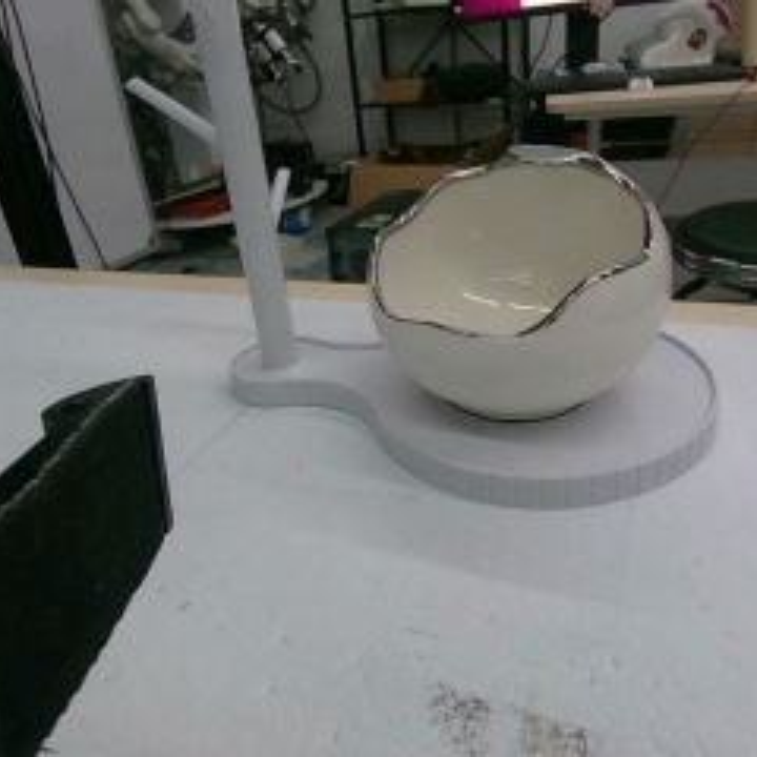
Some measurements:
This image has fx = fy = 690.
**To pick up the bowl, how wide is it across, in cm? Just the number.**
12.6

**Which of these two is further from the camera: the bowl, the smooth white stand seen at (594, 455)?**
bowl

